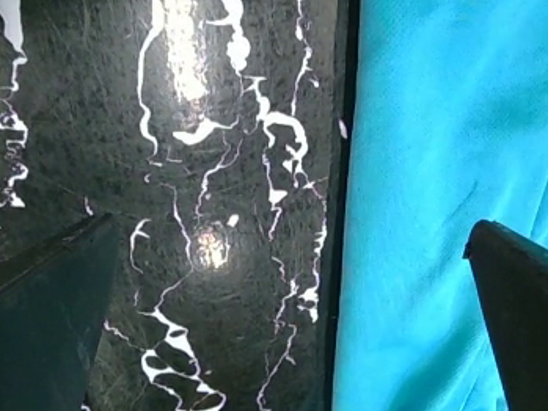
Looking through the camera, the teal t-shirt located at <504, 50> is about 225 mm away.
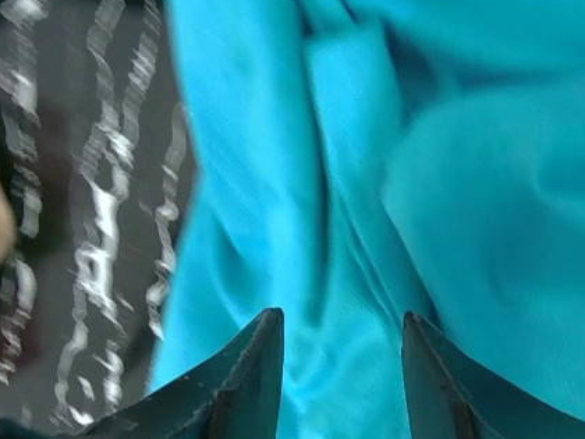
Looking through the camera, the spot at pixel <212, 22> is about 175 mm away.
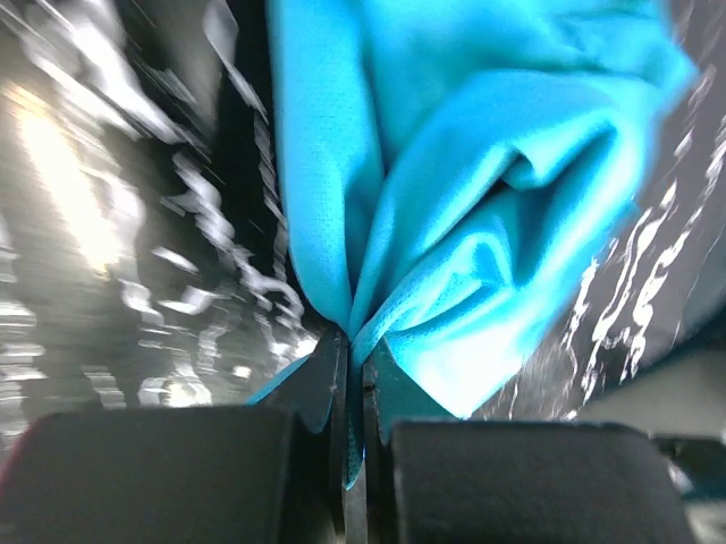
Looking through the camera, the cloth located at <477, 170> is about 132 mm away.
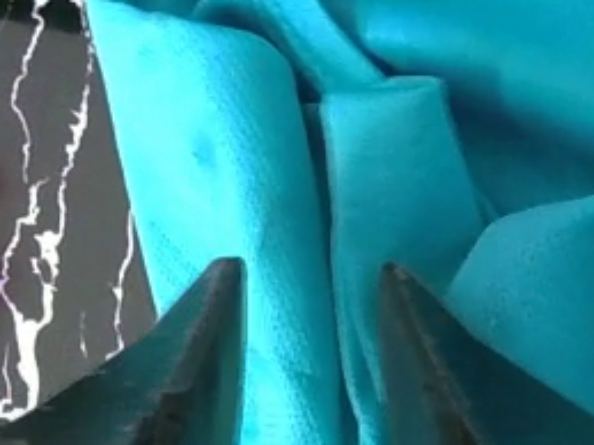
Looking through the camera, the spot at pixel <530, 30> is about 150 mm away.
